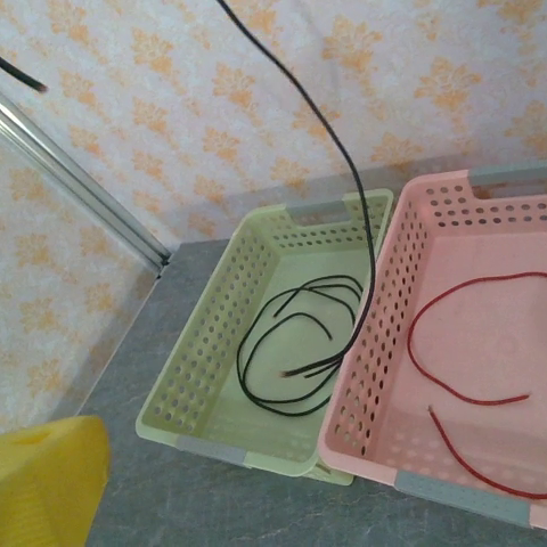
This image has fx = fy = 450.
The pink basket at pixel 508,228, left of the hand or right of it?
Right, I think.
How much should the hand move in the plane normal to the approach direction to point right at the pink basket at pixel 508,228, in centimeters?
To line the gripper up with the pink basket at pixel 508,228 in its own frame, it should move 18.4 cm to the right and 9.0 cm down.
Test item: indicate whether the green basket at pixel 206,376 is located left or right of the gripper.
That's left.
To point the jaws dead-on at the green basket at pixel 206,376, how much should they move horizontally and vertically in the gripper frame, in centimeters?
It's 13.8 cm to the left and 25.1 cm down in the gripper's frame.
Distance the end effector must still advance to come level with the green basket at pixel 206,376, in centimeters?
Roughly 32.4 cm.
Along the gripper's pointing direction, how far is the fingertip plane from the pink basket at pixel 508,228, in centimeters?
Estimated 36.3 cm.
